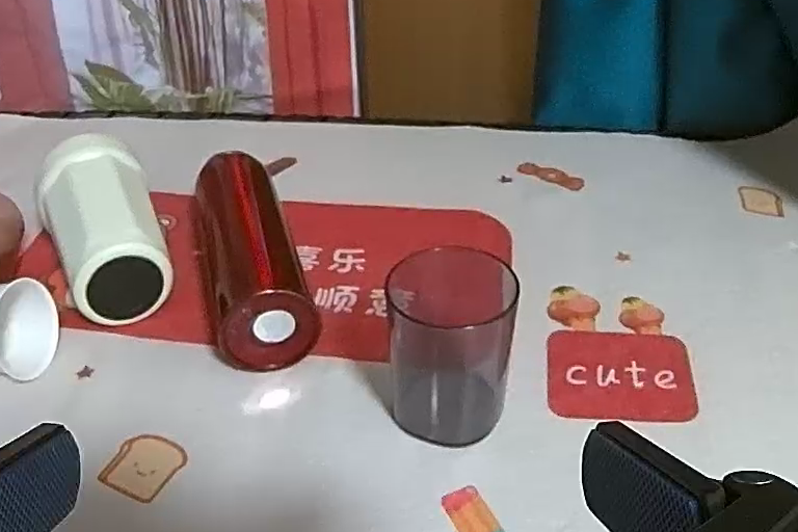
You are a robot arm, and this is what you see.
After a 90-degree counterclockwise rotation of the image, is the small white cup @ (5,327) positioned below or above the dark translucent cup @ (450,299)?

below

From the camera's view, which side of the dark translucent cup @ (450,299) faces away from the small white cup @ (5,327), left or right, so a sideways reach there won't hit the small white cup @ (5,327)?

right

